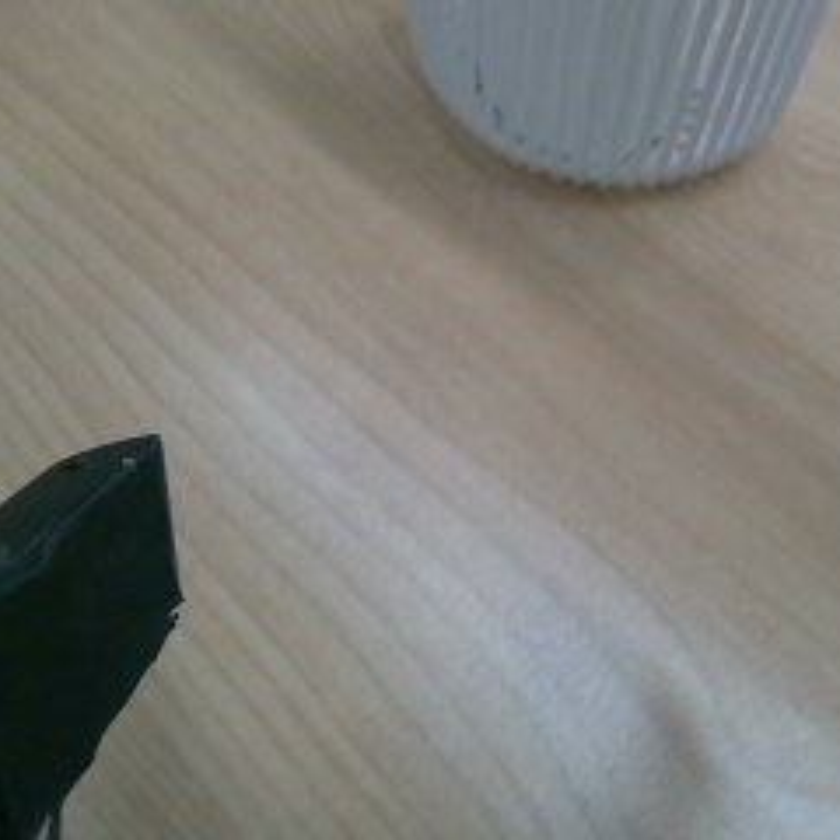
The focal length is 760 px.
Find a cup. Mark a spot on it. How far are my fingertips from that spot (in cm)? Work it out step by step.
Where the fingertips would meet: pixel (517, 463), depth: about 11.2 cm
Cup: pixel (621, 78), depth: about 17.8 cm
Forward = object depth - fingertip depth = 17.8 - 11.2 = 6.6 cm
Right of the fingertips: about 3.0 cm
Down from the fingertips: about -8.7 cm
Straight-line distance = sqrt(forward^2 + right^2 + down^2) = sqrt(6.6^2 + 3.0^2 + (-8.7)^2) = 11.3 cm
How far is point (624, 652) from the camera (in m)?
0.150
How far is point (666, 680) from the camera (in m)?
0.147
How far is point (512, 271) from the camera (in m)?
0.200
